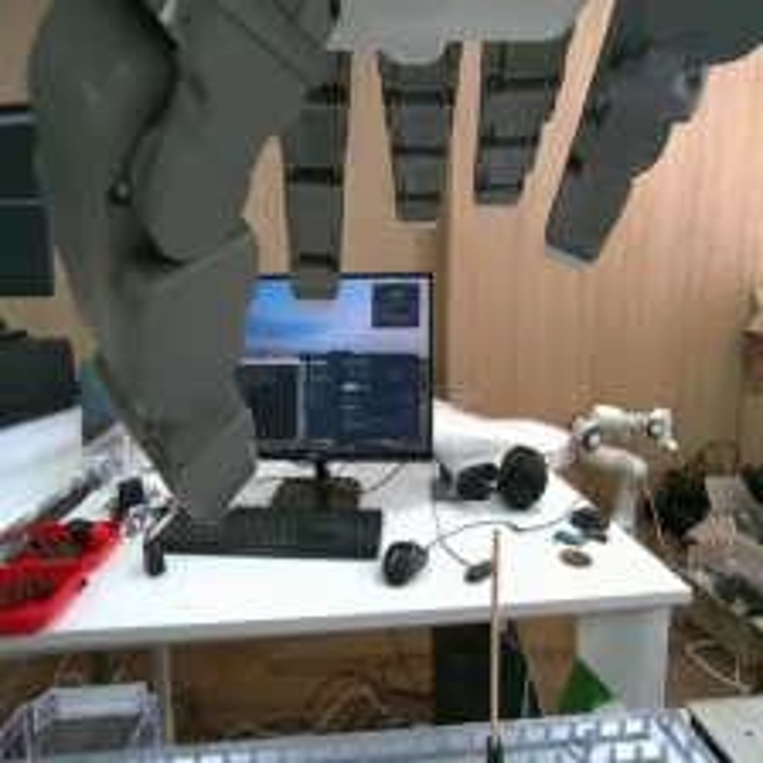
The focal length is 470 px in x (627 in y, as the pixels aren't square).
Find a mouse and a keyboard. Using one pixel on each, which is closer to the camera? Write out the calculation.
Mouse: at (403, 560), depth ≈ 79.7 cm
Keyboard: at (246, 529), depth ≈ 93.6 cm
Compare the depths: 79.7 < 93.6
Answer: mouse
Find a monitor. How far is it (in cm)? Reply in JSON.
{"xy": [25, 243], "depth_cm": 106.3}
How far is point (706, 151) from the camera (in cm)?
282.3
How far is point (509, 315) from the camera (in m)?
2.637
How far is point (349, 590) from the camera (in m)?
0.777
